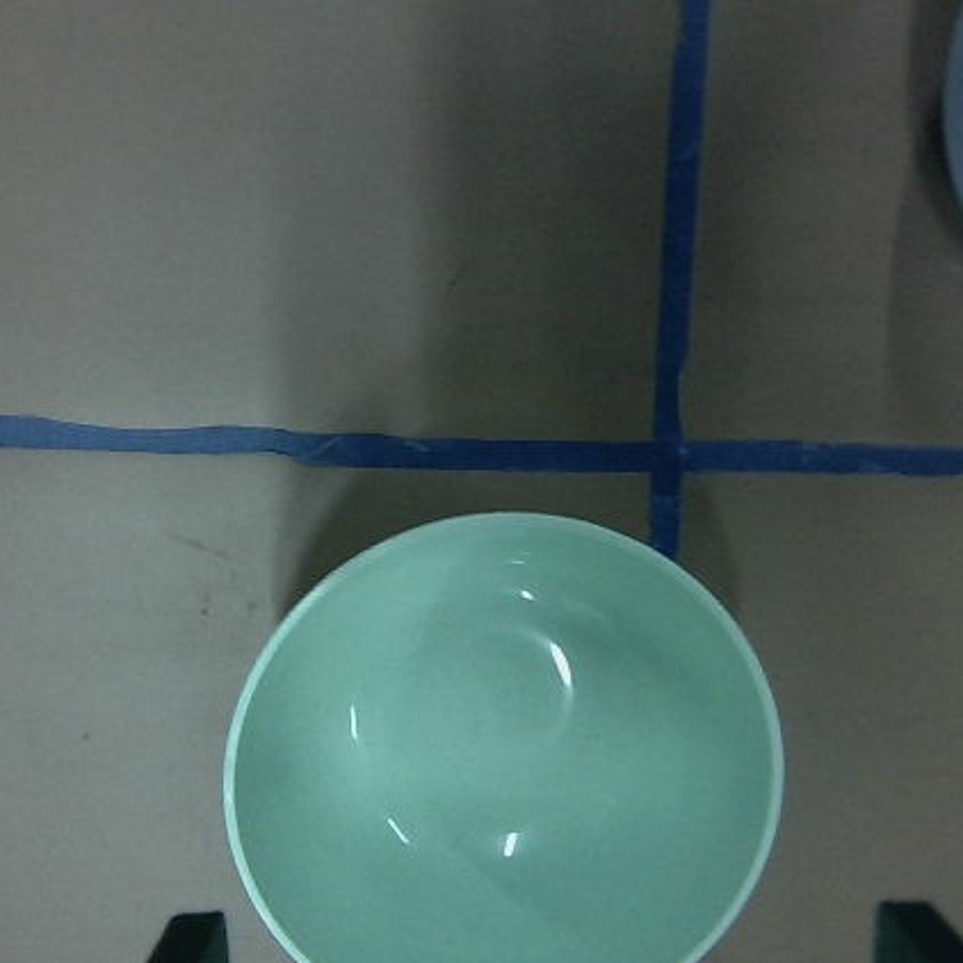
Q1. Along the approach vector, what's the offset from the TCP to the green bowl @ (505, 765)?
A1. 187 mm

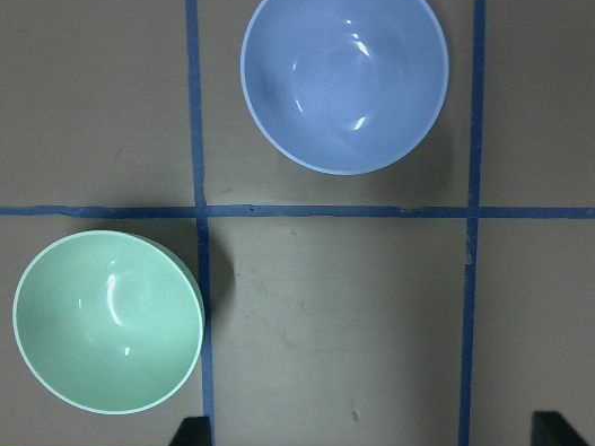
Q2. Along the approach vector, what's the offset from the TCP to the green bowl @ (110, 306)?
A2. 308 mm

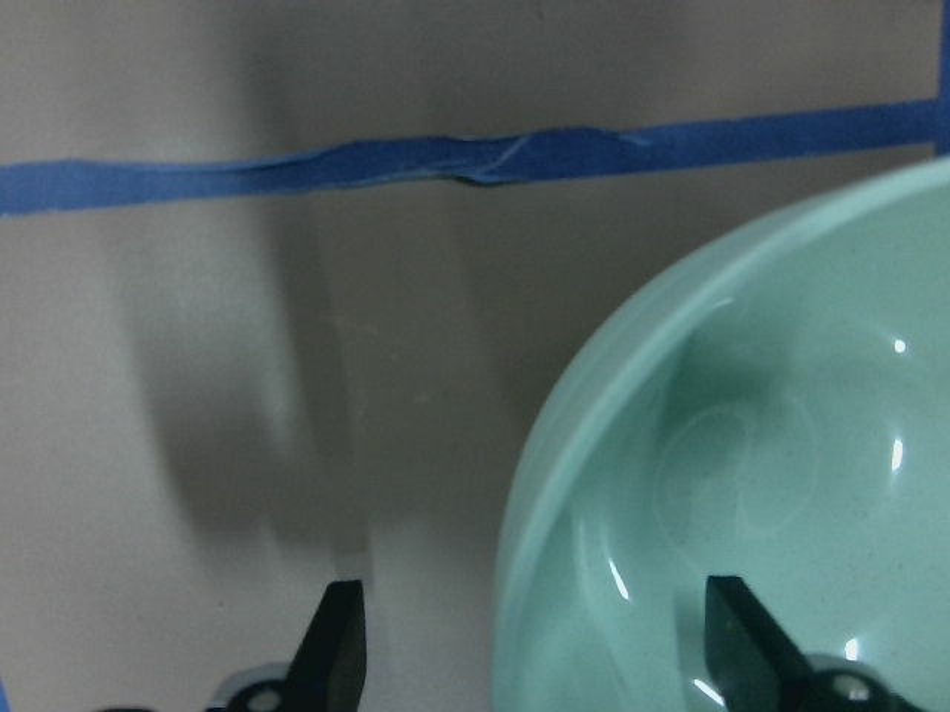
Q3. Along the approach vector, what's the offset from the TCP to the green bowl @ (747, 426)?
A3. 7 mm

